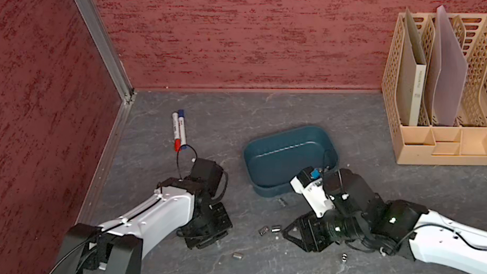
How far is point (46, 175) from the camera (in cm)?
86.6
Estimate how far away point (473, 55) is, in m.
1.135
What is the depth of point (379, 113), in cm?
118.5
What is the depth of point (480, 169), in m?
1.058
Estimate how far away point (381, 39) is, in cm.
111.8
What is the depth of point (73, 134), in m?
0.989
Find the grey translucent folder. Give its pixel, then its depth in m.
(447, 82), 1.050 m
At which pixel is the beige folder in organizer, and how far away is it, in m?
(413, 64), 0.879 m
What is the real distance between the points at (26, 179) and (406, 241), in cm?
76.4
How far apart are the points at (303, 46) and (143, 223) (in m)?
0.748
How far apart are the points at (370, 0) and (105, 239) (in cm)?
84.2
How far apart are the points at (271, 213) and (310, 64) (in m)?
0.482
